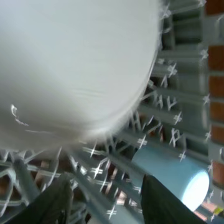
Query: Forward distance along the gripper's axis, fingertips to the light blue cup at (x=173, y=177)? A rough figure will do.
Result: 12 centimeters.
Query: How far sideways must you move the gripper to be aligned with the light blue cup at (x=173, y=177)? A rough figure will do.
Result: Right: 8 centimeters.
